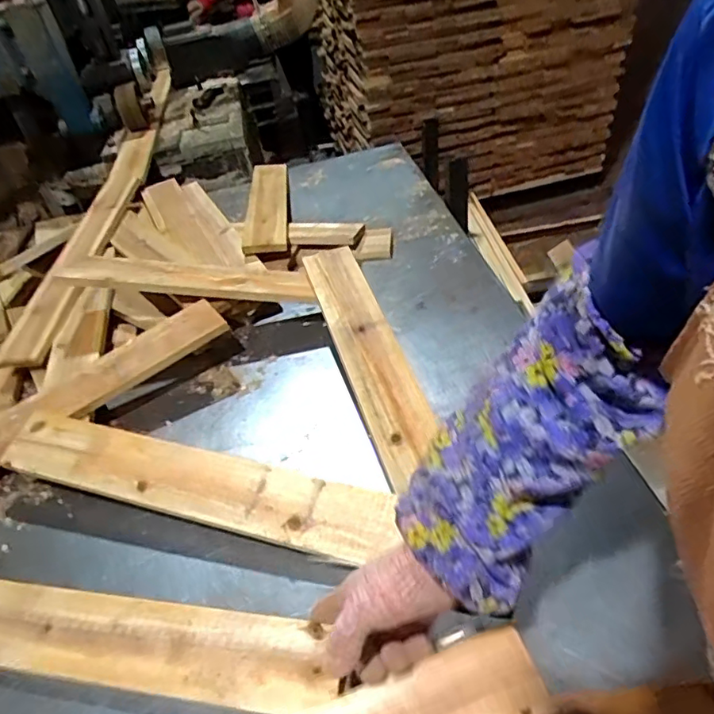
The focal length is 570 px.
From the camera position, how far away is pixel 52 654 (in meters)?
0.543

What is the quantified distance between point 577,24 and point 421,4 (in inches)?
21.88

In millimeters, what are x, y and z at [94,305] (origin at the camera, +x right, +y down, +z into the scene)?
(-427, -85, 923)

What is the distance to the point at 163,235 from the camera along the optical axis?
108.8cm

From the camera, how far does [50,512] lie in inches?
27.39

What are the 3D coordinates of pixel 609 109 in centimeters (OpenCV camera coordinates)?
(94.5, -92.7, 211.7)

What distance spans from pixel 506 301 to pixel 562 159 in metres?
1.647

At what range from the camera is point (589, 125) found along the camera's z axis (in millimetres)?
2179

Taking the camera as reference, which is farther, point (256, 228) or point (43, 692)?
point (256, 228)

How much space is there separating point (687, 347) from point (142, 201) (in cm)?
116.5

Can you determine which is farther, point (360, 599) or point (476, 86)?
point (476, 86)

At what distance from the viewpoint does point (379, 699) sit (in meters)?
0.460

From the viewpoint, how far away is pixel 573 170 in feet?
7.532

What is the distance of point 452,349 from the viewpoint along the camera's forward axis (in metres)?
0.831

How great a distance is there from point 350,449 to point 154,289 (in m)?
0.408

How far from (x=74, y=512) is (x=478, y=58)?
1.984 m

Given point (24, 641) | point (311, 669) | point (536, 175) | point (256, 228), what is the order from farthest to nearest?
point (536, 175), point (256, 228), point (24, 641), point (311, 669)

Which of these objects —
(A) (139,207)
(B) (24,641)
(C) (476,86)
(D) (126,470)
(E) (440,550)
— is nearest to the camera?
(E) (440,550)

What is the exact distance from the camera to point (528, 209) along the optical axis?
2.478 m

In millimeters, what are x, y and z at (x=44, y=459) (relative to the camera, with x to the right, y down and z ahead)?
(-382, 126, 692)

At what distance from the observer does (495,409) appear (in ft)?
1.375

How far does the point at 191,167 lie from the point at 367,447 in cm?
101.4
